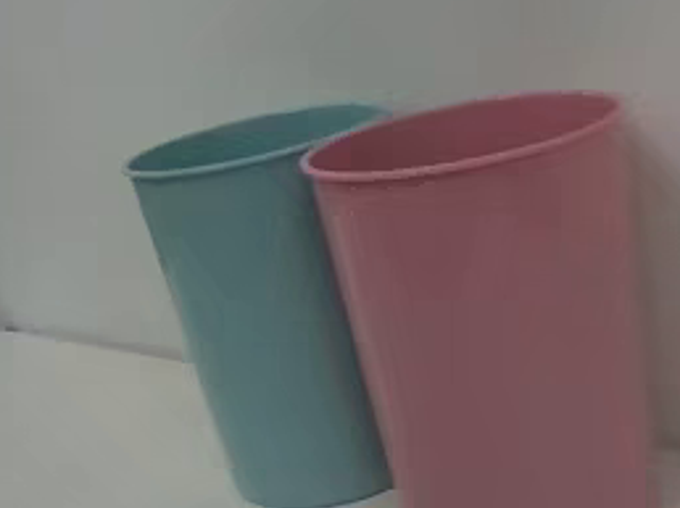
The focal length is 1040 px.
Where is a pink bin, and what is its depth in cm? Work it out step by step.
Location: (491, 306)
Endpoints: (364, 368), (635, 309)
Size in the image = √((635 - 364)² + (368 - 309)²) = 277 px
True size ≈ 14.0 cm
Distance from the camera = focal length × true size / size in the image = 1040 × 14.0 / 277 = 52.6 cm
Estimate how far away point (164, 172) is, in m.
0.604
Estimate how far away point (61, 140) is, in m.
0.905
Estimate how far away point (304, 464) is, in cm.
64.4
